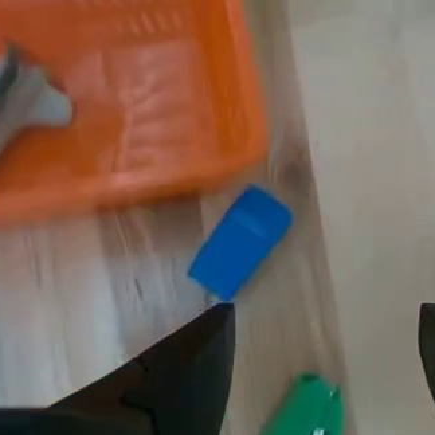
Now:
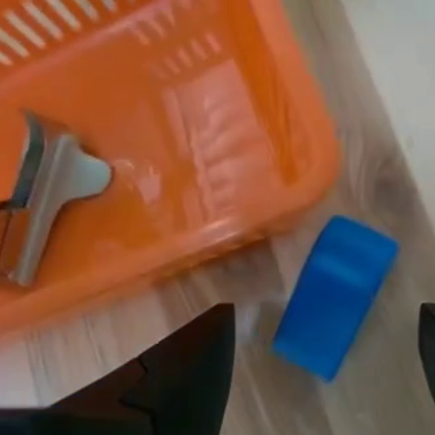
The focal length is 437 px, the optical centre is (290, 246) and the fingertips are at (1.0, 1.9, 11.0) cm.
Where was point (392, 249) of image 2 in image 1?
[290, 217]
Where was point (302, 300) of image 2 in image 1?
[218, 243]
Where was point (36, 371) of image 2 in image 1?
out of view
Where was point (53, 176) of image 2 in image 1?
[20, 100]
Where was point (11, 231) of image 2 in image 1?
out of view
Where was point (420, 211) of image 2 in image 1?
[313, 195]
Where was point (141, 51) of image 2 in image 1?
[111, 7]
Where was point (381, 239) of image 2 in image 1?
[283, 209]
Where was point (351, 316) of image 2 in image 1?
[253, 260]
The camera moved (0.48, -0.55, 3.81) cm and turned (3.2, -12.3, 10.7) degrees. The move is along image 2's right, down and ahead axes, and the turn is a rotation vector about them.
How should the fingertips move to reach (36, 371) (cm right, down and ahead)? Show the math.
Same point in image 1: out of view, so can't triangulate
Depth ≈ 13.6 cm
Right of the camera = (x − centre x) × depth / focal length = (36 − 290) × 13.6 / 437 = -7.9 cm
Down from the camera = (y − centre y) × depth / focal length = (371 − 246) × 13.6 / 437 = 3.9 cm
From the fingertips = (right, down, depth) − fingertips = (-7.9, 3.9, 13.6) − (1.0, 1.9, 11.0) = (-8.9, 2.0, 2.6) cm
Is that point where the fingertips would close? no
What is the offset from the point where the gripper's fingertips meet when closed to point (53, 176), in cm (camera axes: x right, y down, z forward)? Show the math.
Same point in image 1: (20, 100)
Lens distortion: small
Corrected for the turn = (20, 100) rotated by (-3.2, 12.3, -10.7) degrees = (121, 178)
Parallax in x = 121 − 53 = 68 px
Pixels from centre = 121 − 290 = -169 px
Depth = (focal length × move right − pixels from centre × move ahead) / parallax = (437 × 0.48 − (-169) × 3.81) / 68 = (209.76 − (-643.89)) / 68 = 853.65 / 68 = 12.6 cm
Right of the camera = (x − centre x) × depth / focal length = (53 − 290) × 12.6 / 437 = -6.8 cm
Down from the camera = (y − centre y) × depth / focal length = (176 − 246) × 12.6 / 437 = -2.0 cm
From the fingertips = (right, down, depth) − fingertips = (-6.8, -2.0, 12.6) − (1.0, 1.9, 11.0) = (-7.8, -3.9, 1.6) cm
Is that point where the fingertips would close? no
